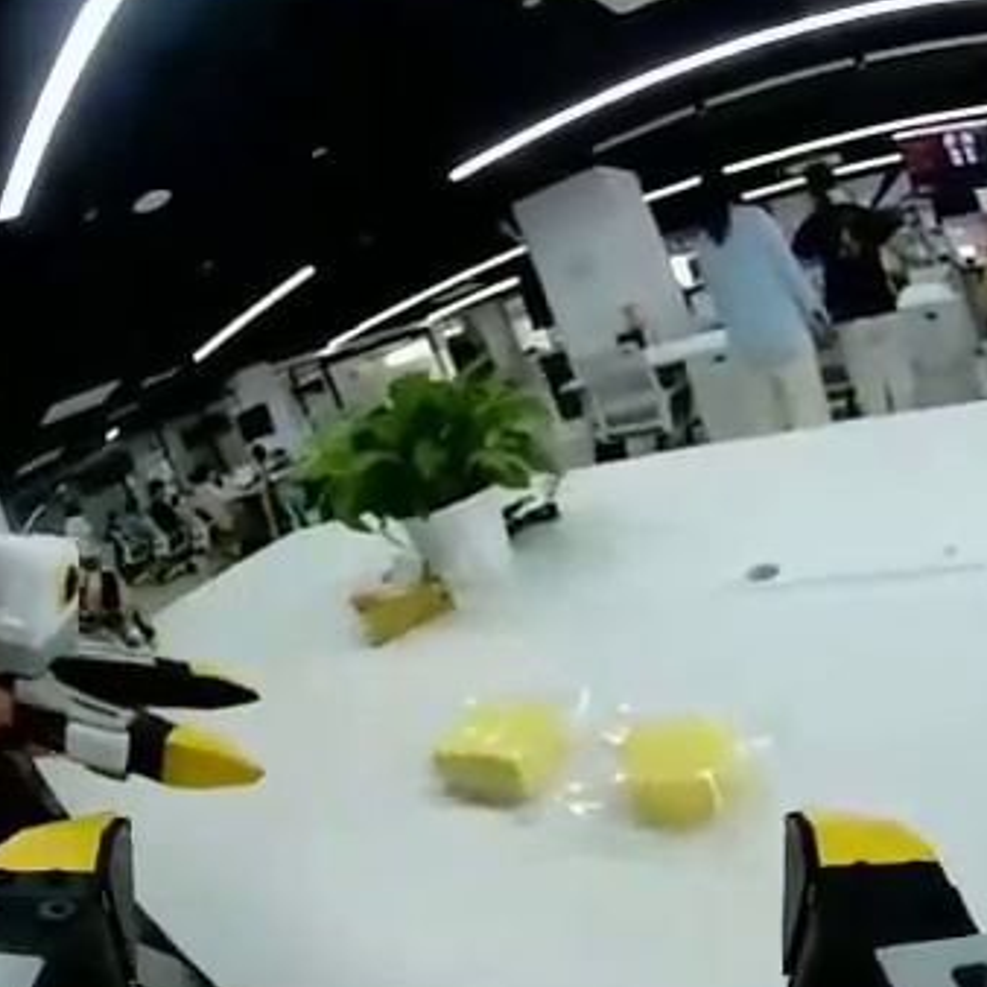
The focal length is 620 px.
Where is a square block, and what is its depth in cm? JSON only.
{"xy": [500, 749], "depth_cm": 44.8}
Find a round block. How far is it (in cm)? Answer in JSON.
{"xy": [678, 769], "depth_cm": 35.8}
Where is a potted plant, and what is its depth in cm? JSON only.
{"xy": [424, 462], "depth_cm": 78.4}
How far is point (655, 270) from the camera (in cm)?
507.5
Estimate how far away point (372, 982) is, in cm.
31.4
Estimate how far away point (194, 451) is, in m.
5.567
